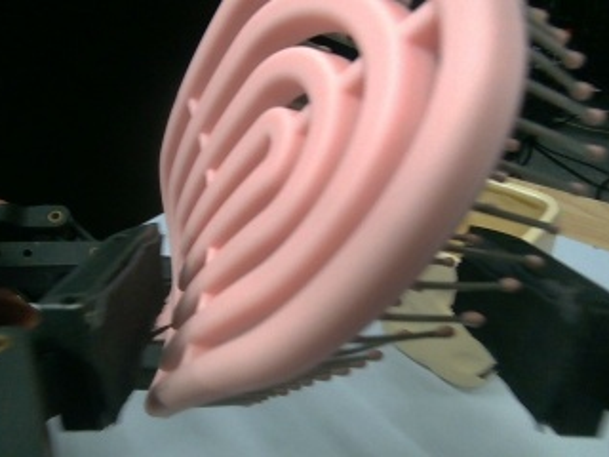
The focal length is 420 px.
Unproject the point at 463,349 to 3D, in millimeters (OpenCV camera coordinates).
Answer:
(91, 70, 248)

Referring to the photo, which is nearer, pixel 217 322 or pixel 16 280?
pixel 217 322

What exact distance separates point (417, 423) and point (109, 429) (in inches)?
8.45

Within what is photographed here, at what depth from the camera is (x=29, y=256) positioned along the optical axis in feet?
0.451

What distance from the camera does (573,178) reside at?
150.2cm

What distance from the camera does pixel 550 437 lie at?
0.249 meters

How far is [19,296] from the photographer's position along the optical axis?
0.143 meters

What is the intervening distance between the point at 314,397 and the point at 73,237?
0.203 metres

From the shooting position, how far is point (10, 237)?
14.0 centimetres

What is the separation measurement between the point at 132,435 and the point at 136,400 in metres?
0.027

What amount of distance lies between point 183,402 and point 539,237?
0.205 meters

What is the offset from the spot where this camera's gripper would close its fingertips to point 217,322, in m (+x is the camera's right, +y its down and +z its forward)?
(-0.016, 0.012, -0.031)

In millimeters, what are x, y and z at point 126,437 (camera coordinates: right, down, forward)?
(-126, 148, 283)

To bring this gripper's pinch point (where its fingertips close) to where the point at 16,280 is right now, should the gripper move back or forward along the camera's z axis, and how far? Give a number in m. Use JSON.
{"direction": "forward", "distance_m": 0.024}

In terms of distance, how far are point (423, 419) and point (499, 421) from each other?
4.4 cm

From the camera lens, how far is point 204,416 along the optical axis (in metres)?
0.288

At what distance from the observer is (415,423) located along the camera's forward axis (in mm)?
265

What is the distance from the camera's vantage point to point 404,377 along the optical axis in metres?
0.291

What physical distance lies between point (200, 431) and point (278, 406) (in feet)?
0.185

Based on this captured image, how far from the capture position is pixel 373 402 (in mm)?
279

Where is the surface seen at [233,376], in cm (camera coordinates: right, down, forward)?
(-1.3, 2.8, 7.7)
